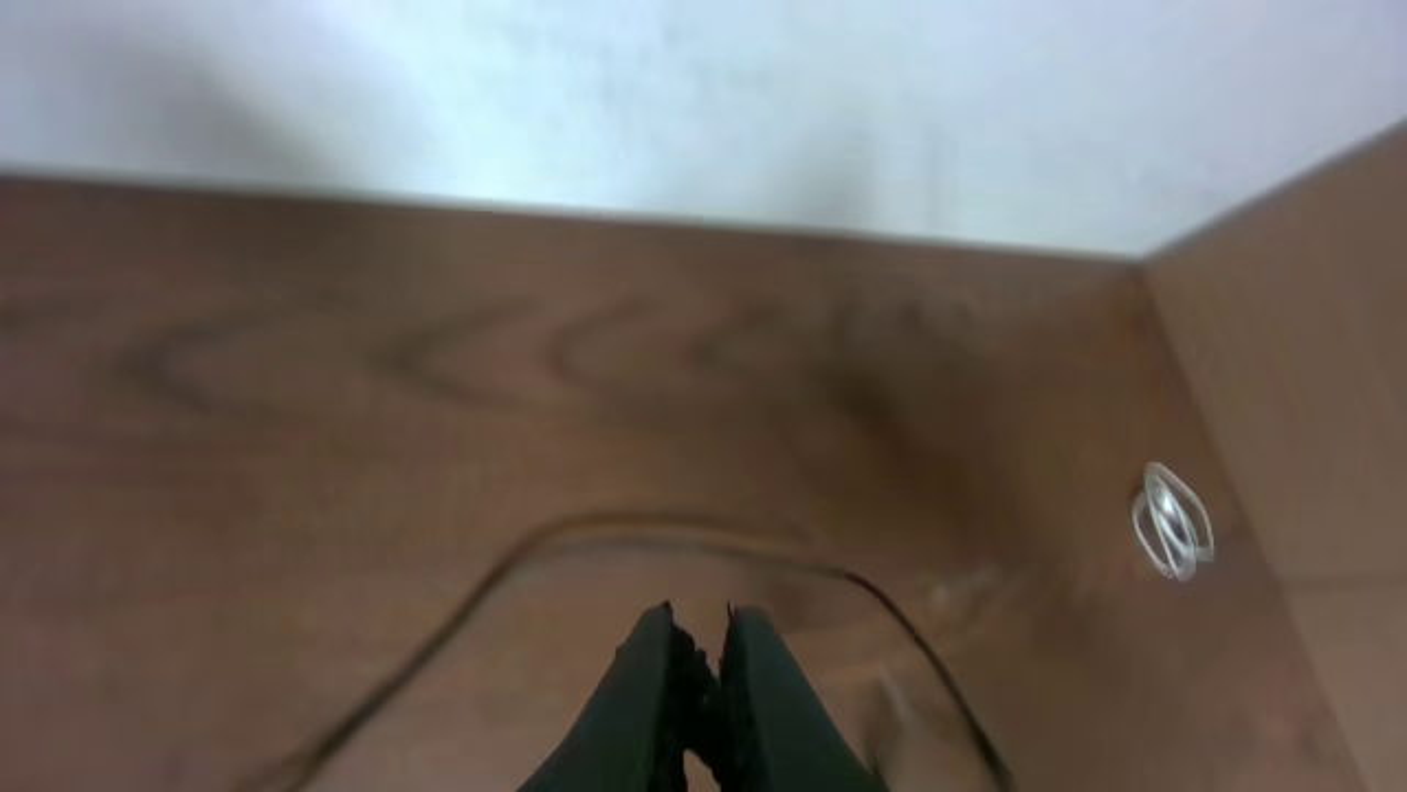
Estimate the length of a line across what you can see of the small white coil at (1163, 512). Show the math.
Physical size ≈ 10.0 cm
Endpoints: (1144, 483), (1197, 563)
Size in pixels = √((1197 - 1144)² + (563 - 483)²) = 96 px
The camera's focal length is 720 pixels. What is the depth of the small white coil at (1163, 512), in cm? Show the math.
Distance = focal length × physical size / size in pixels = 720 × 10.0 / 96 = 75.0 cm
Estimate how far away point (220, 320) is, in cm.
35.4
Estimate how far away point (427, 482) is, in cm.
37.8
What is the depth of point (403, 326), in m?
0.400
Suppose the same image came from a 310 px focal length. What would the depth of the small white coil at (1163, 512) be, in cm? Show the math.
Distance = focal length × physical size / size in pixels = 310 × 10.0 / 96 = 32.3 cm
